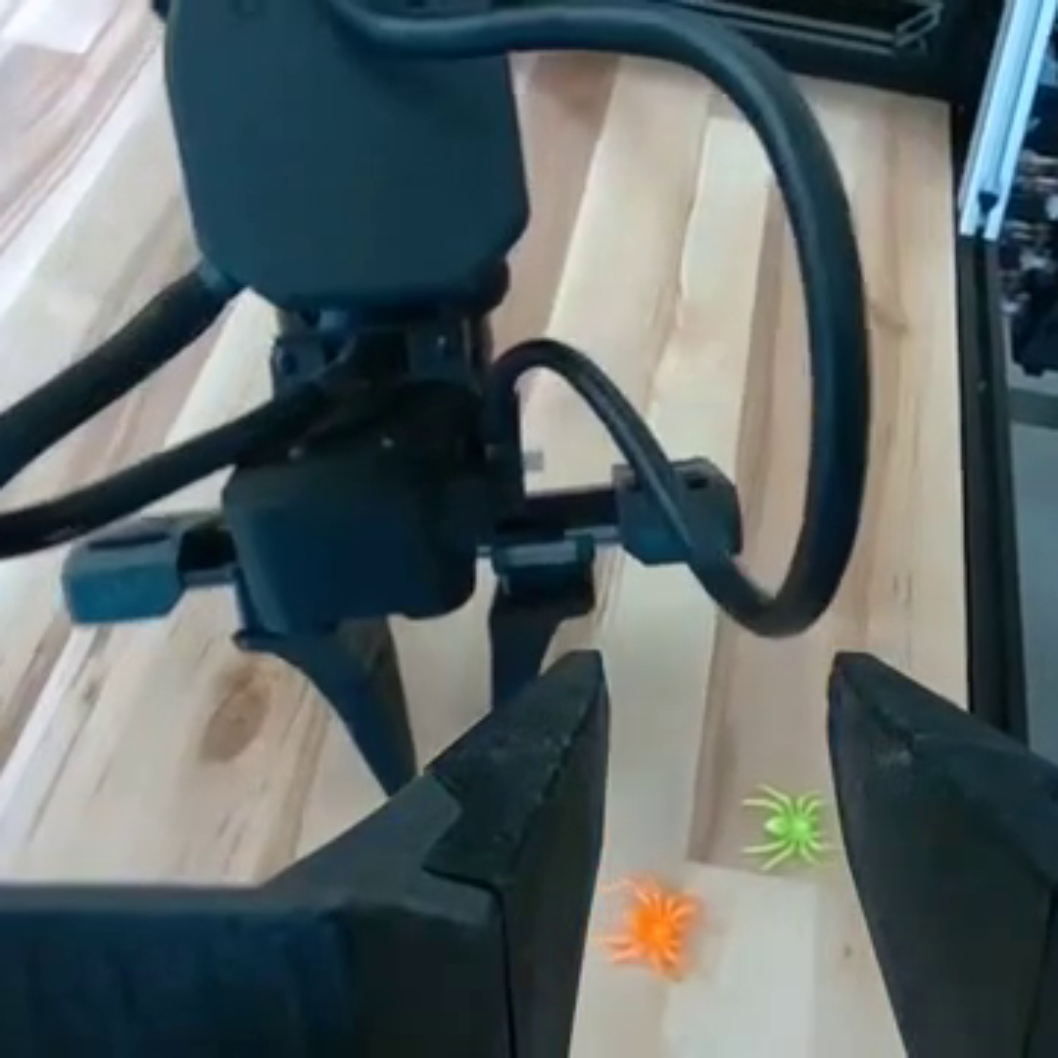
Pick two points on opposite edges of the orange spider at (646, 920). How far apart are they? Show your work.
Real span ≈ 2.3 cm
Edges: (636, 961), (657, 884)
Apparent span = √((657 − 636)² + (961 − 884)²) = 80 px
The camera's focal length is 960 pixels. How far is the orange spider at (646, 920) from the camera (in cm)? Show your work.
Depth = focal length × real span / apparent span = 960 × 2.3 / 80 = 27.6 cm
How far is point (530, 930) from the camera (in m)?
0.063
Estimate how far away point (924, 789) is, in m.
0.078
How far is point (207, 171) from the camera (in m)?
0.163
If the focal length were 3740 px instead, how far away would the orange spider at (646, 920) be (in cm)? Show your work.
Depth = focal length × real span / apparent span = 3740 × 2.3 / 80 = 107.5 cm
